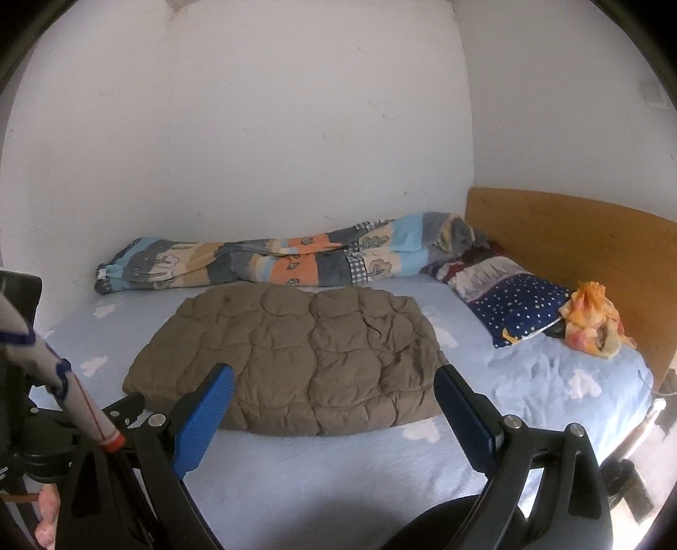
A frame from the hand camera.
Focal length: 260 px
### Please tell me the depth of the spot at column 500, row 435 as seen from the camera. Report lengths in mm. Tell me briefly.
About 62 mm.

### Now determine: the spot at column 332, row 177 or the spot at column 413, row 215, which is farther from the camera? Tell me briefly.
The spot at column 332, row 177, I'd say.

### What's the camera depth reading for the spot at column 179, row 318 (mm)? Tell me briefly.
Close to 472 mm.

